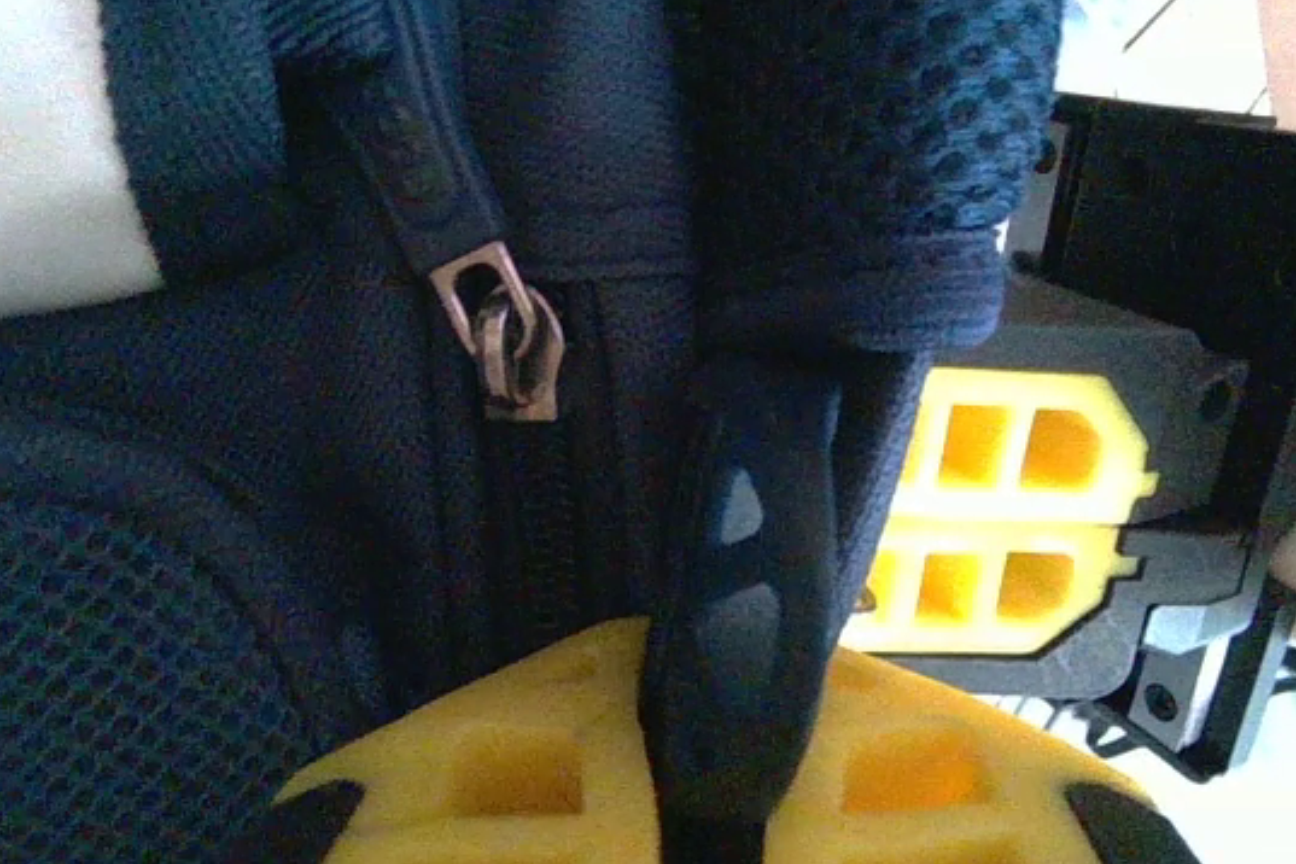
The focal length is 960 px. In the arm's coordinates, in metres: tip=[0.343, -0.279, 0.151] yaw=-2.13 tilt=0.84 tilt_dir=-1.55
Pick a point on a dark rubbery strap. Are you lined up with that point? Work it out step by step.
Dark rubbery strap: pixel (744, 546)
Where the gripper would land if lowered vertically: (583, 634)
Error right in the picture ≈ -0.013 m (measured in the arm's xy plane; from this camera angle, the point appears right of the landing spot)
Error up in the picture ≈ 0.020 m
Picture right, in the arm's axes = (cos(yaw), sin(yaw)) = (cos(-2.13), sin(-2.13)) = (-0.531, -0.848)
Picture up, in the arm's axes = (-sin(yaw), cos(yaw)) = (0.848, -0.531)
Move = error right * picture right + error up * picture up = -0.013 * (-0.531, -0.848) + 0.020 * (0.848, -0.531) = (0.024, 0.000) m
Goal = tip + move = (0.343, -0.279) + (0.024, 0.000) = (0.367, -0.279) m
Distance to move = sqrt(0.024^2 + 0.000^2) = 0.024 m
Lined up (within 0.02 m)? 0.024 >= 0.02, so no
